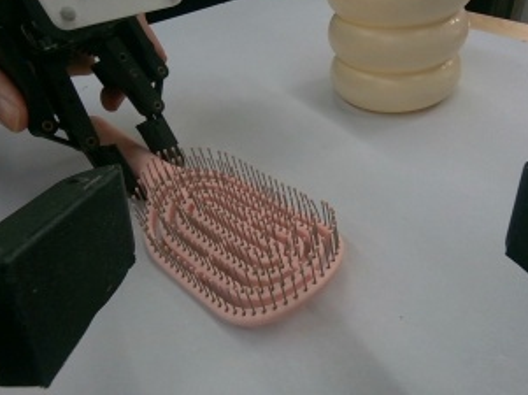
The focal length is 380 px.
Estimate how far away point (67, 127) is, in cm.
20.4
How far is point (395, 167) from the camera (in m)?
0.244
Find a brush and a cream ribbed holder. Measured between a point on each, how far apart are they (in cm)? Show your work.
Brush: at (242, 237), depth ≈ 19.9 cm
Cream ribbed holder: at (400, 20), depth ≈ 24.5 cm
Difference in the image plane ≈ 16.4 cm
Depth difference = 24.5 - 19.9 = 4.6 cm
Distance = √(difference in the image plane² + depth difference²) = √(16.4² + 4.6²) = 17.0 cm
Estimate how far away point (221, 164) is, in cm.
26.6
